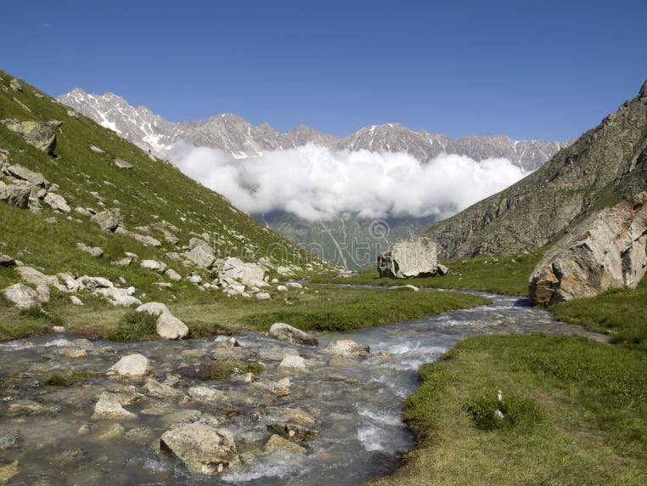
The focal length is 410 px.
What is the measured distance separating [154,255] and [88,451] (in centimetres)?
3394

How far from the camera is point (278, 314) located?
32847mm

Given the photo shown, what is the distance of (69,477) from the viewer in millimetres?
9399

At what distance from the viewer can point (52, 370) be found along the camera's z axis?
16.2m

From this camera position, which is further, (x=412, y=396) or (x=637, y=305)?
(x=637, y=305)

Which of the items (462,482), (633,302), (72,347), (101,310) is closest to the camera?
(462,482)

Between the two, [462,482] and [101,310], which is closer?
[462,482]

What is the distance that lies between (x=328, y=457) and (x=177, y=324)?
15.7m

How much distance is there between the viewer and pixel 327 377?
1828cm

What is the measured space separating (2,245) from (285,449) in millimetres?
28283

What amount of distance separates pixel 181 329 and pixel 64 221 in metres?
23.4

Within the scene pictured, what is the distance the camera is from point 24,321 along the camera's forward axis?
2195 cm

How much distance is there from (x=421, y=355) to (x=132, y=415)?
609 inches

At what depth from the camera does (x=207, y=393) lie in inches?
585

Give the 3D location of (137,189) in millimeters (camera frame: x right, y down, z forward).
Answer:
(-31617, -9132, 69498)

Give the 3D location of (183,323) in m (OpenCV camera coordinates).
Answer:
(-8.60, 4.95, 25.24)

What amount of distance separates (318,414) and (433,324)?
2129cm

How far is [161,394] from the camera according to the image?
14.6 metres

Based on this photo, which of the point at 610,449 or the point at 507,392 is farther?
the point at 507,392

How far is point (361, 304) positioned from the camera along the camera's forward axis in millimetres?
38333

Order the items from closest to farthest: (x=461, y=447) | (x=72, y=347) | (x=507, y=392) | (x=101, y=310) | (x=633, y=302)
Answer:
1. (x=461, y=447)
2. (x=507, y=392)
3. (x=72, y=347)
4. (x=101, y=310)
5. (x=633, y=302)

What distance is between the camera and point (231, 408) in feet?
45.8

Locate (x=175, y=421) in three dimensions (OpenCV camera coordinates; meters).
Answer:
(-4.56, 5.48, 12.61)
